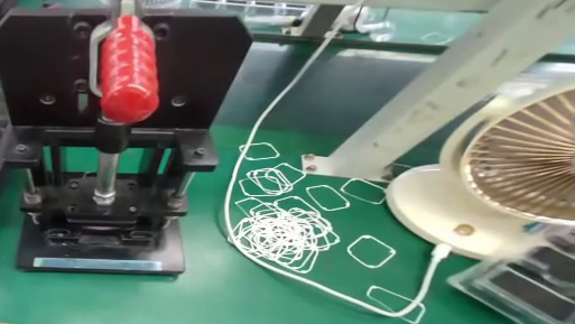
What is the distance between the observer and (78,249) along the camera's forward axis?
28.7 centimetres

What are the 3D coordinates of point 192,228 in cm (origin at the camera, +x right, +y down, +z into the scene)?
(-8.1, 8.6, 38.4)

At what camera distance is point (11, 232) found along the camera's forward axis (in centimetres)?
29.4

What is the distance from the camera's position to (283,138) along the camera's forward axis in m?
0.58

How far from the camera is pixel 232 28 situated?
23.7 centimetres

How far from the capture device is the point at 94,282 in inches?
11.19

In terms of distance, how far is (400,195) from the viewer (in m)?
0.51

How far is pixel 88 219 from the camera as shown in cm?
27.6

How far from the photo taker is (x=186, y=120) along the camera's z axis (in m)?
0.28

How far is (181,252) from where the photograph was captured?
336mm
